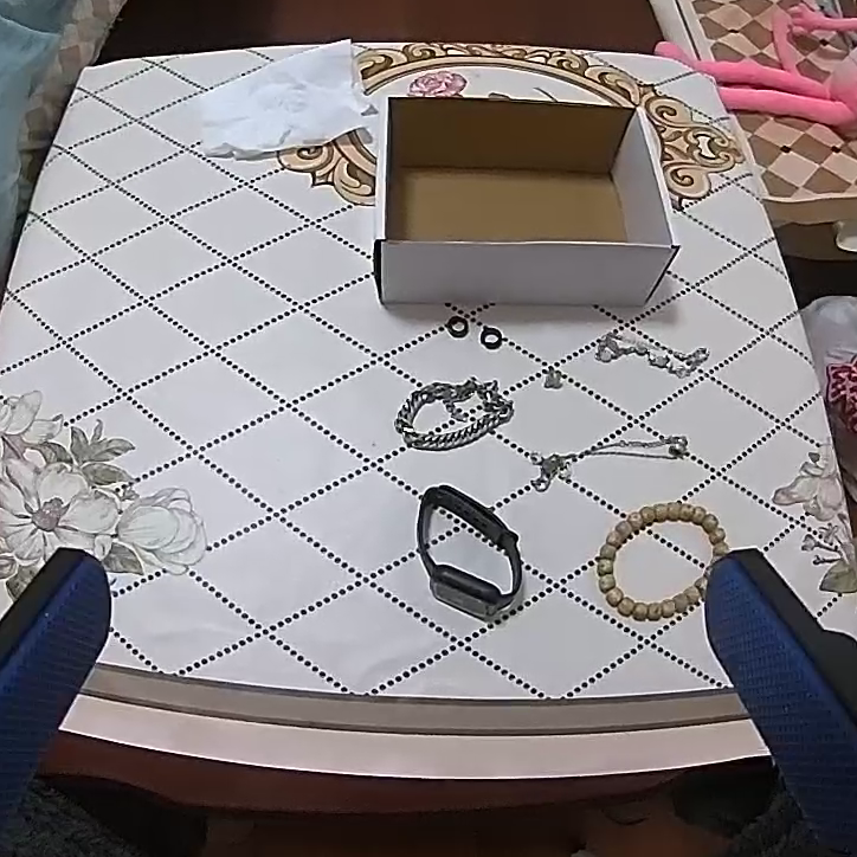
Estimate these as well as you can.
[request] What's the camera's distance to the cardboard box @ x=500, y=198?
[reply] Approximately 50.9 cm.
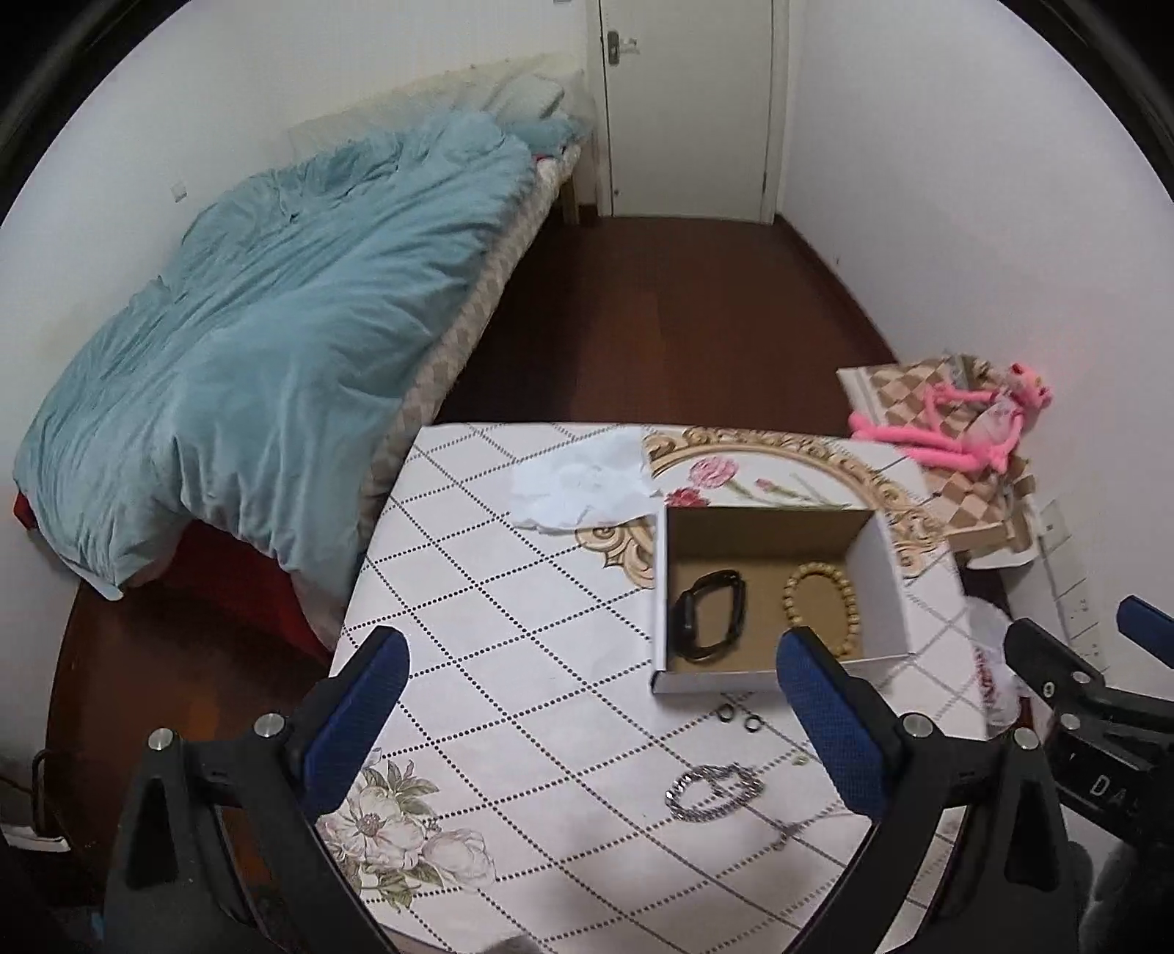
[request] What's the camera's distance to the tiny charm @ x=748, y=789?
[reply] Approximately 25.3 cm.
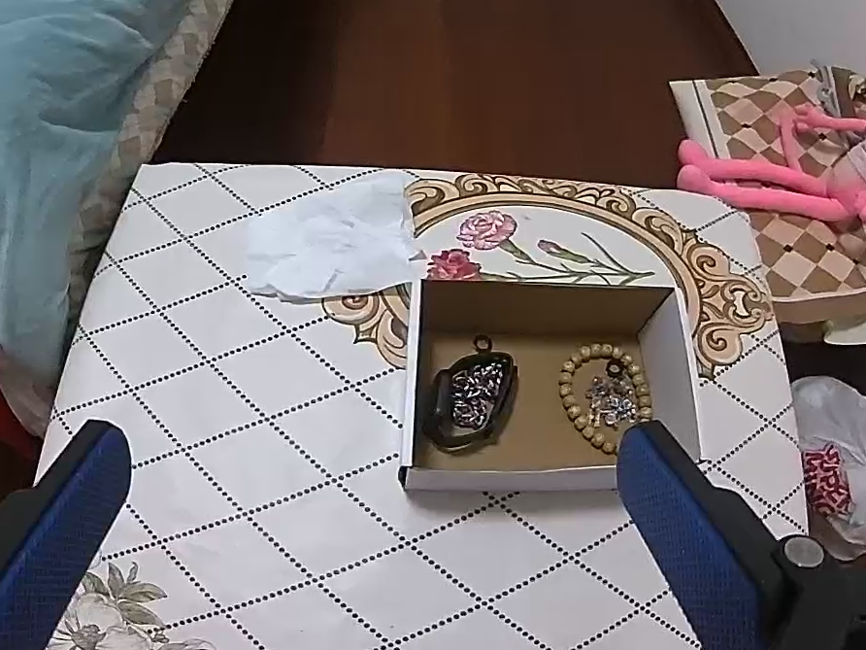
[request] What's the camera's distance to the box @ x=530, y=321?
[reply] Approximately 40.3 cm.
